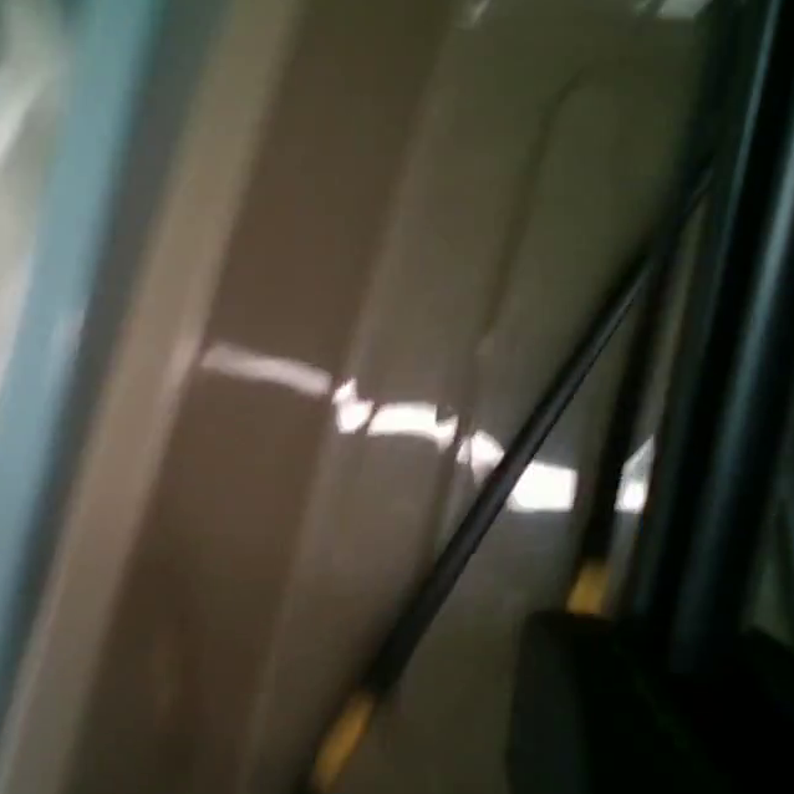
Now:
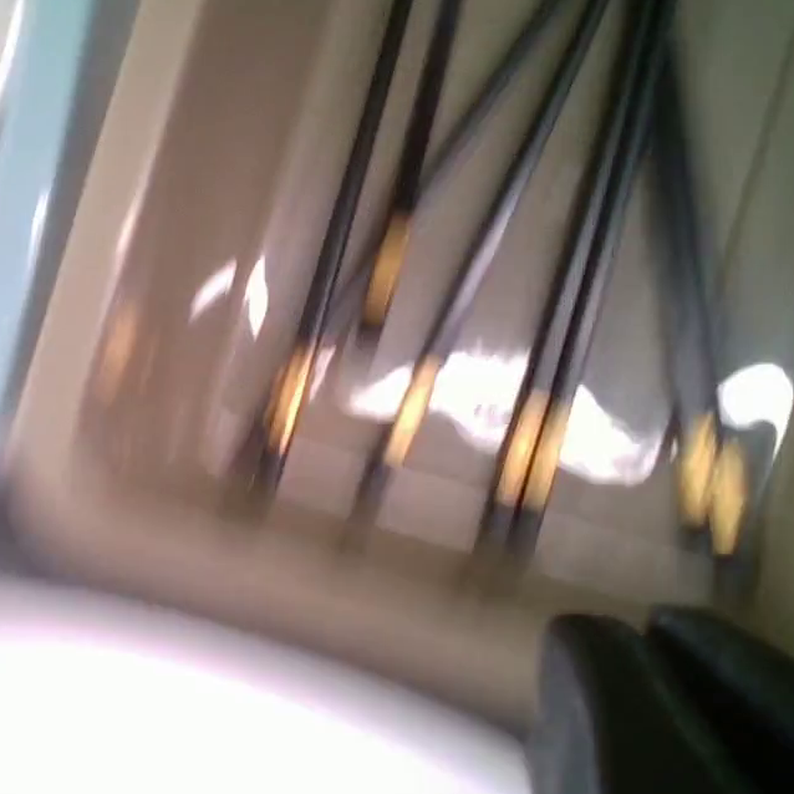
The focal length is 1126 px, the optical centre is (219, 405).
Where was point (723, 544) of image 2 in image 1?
out of view
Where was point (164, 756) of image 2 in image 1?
out of view
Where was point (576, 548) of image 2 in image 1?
out of view
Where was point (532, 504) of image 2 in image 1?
out of view
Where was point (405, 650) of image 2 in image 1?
out of view
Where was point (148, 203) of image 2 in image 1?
[87, 636]
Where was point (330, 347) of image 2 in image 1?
[363, 711]
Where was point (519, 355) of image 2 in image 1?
hidden
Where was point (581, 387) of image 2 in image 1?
hidden
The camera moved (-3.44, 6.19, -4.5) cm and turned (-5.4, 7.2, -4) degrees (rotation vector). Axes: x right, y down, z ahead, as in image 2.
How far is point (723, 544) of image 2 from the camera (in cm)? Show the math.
In image 1: out of view, so can't triangulate
Depth by eye: about 30.0 cm
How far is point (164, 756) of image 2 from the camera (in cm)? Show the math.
In image 1: out of view, so can't triangulate
Depth by eye: about 31.7 cm
